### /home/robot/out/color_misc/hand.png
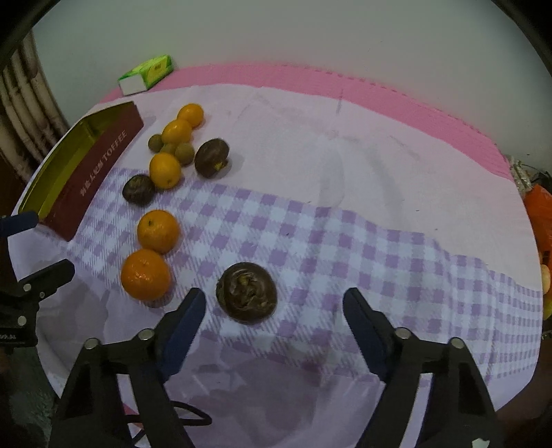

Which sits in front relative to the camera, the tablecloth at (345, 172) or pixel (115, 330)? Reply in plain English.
When the tablecloth at (345, 172) and pixel (115, 330) are compared by distance to the camera, the closer is pixel (115, 330).
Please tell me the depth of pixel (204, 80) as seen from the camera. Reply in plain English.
In this image, the depth of pixel (204, 80) is roughly 35.1cm.
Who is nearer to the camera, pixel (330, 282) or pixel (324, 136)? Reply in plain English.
Weighing pixel (330, 282) against pixel (324, 136) for camera distance, the nearer is pixel (330, 282).
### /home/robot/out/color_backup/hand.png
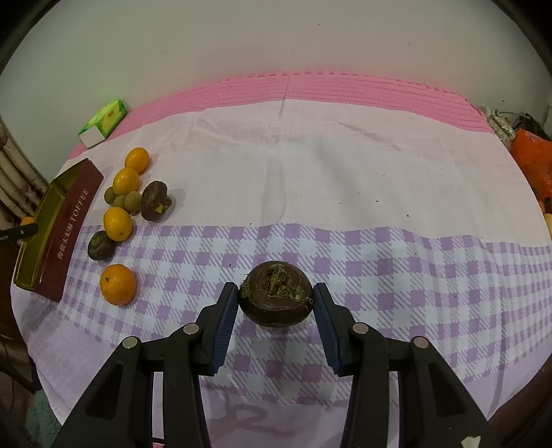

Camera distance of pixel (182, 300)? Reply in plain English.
Pixel (182, 300) appears at a camera distance of 15.7cm.
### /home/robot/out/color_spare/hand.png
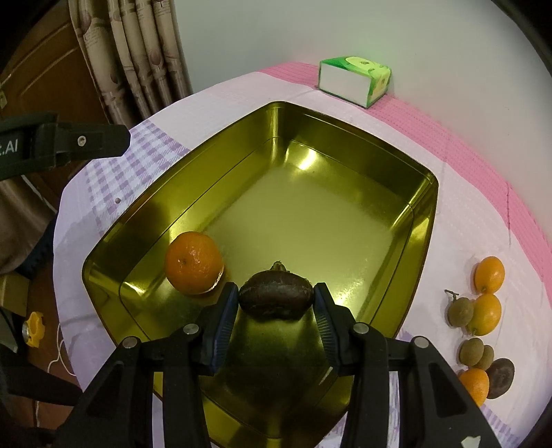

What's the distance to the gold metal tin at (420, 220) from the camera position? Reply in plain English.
Looking through the camera, the gold metal tin at (420, 220) is about 14.3cm away.
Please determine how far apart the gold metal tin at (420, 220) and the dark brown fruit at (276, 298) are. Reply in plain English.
The estimated distance from the dark brown fruit at (276, 298) to the gold metal tin at (420, 220) is 13.1cm.
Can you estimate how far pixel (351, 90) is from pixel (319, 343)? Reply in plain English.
The distance from pixel (319, 343) to pixel (351, 90) is 34.9cm.
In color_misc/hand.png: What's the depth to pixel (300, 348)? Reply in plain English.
Pixel (300, 348) appears at a camera distance of 13.5cm.
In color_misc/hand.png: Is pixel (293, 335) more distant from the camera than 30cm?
No.
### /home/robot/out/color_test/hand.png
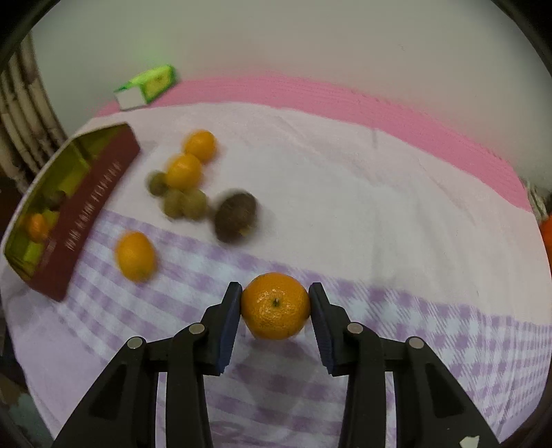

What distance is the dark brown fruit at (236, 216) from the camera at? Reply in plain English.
In this image, the depth of the dark brown fruit at (236, 216) is roughly 14.6cm.
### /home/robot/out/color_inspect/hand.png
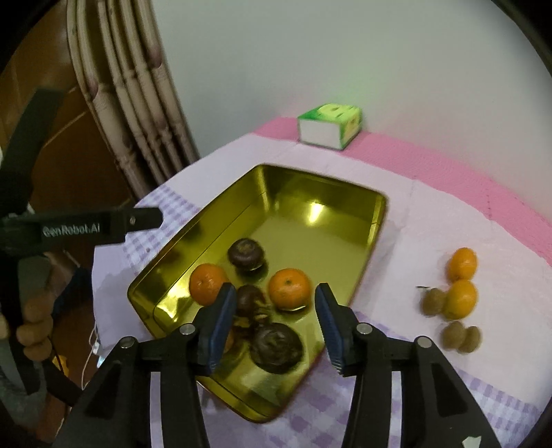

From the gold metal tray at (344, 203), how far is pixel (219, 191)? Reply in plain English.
As the crow flies, the gold metal tray at (344, 203) to pixel (219, 191) is 19.8cm.
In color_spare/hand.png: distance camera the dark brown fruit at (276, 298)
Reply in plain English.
The image puts the dark brown fruit at (276, 298) at a depth of 9.8cm.
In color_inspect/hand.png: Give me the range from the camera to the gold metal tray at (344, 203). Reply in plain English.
The camera sees the gold metal tray at (344, 203) at a depth of 24.3cm.
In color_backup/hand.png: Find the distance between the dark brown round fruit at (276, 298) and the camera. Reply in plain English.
Measured from the camera, the dark brown round fruit at (276, 298) is 10.0cm away.
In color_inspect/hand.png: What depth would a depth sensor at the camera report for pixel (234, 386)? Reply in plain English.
From where the picture was taken, pixel (234, 386) is about 14.2cm away.
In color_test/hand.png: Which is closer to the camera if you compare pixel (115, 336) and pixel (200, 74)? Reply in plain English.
When pixel (115, 336) and pixel (200, 74) are compared by distance to the camera, the closer is pixel (115, 336).
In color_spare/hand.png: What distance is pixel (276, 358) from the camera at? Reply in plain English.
Seen from the camera, pixel (276, 358) lies at a depth of 12.1cm.
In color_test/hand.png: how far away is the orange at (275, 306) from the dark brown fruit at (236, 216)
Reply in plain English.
The actual distance between the dark brown fruit at (236, 216) and the orange at (275, 306) is close to 7.2cm.
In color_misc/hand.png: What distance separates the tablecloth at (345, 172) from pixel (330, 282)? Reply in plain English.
The actual distance between the tablecloth at (345, 172) and pixel (330, 282) is close to 12.3cm.
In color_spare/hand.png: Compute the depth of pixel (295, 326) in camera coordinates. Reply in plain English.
Pixel (295, 326) appears at a camera distance of 13.2cm.
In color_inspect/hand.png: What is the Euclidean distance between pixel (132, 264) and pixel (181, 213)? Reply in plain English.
A straight line from pixel (132, 264) to pixel (181, 213) would be 10.9cm long.
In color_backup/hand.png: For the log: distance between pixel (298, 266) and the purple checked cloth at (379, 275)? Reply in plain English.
distance from pixel (298, 266) to the purple checked cloth at (379, 275) is roughly 6.3cm
